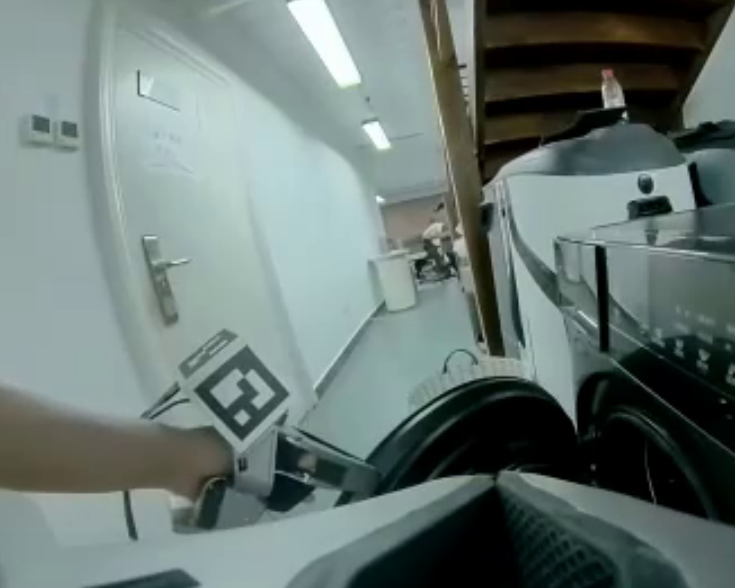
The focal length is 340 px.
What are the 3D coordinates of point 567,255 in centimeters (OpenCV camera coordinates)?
(27.5, -5.8, 42.1)

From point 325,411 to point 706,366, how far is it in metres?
2.141

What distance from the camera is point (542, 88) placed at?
1.317 meters

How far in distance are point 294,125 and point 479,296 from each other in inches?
91.71

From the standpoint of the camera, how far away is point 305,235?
2.882 metres

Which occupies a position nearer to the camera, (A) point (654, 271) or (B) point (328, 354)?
(A) point (654, 271)

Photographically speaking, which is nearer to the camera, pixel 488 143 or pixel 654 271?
pixel 654 271

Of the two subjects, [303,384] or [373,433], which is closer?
[373,433]

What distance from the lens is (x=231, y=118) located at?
2.065 meters

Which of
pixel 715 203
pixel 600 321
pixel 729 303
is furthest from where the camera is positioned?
pixel 715 203

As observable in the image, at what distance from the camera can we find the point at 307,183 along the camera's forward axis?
3147mm

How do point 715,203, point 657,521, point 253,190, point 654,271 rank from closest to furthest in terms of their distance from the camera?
point 657,521 → point 654,271 → point 715,203 → point 253,190

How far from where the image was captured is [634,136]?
620mm

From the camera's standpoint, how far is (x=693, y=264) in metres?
0.158

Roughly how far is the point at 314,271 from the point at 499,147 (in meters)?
1.755

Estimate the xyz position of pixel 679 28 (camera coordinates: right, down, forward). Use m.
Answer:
(1.308, -1.330, 0.908)

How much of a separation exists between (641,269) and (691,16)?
188.6 cm

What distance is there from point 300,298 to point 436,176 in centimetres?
268.7

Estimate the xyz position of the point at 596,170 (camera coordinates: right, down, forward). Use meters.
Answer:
(0.511, -0.306, 0.648)

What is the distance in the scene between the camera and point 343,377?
259.7 centimetres

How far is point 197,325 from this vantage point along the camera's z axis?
5.024 ft

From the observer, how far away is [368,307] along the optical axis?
4130 mm

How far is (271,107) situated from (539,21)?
6.943ft
